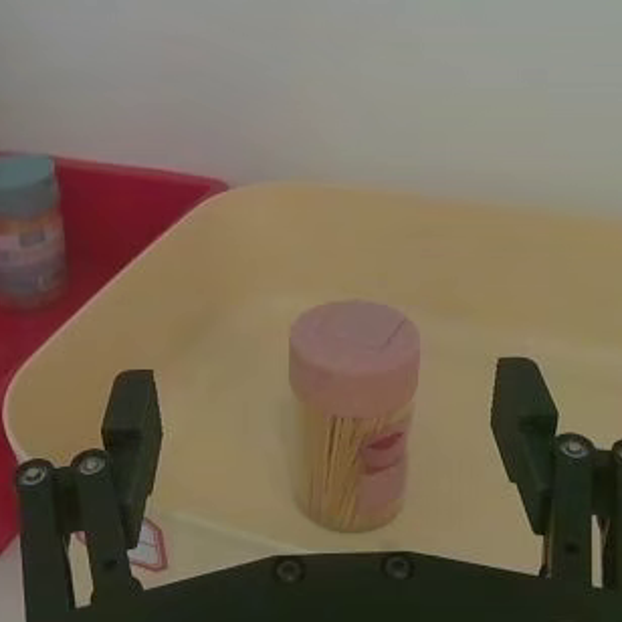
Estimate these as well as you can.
Operator: How wide must the gripper open to fit around the pink-lidded toothpick jar? Answer in centimeters. Reply in plain English.
Robot: The width of the pink-lidded toothpick jar is 4.3 centimeters.
Operator: The pink-lidded toothpick jar — real length? Answer in centimeters. Reply in plain English.
Robot: The physical length of the pink-lidded toothpick jar comes to roughly 9.2 centimeters.
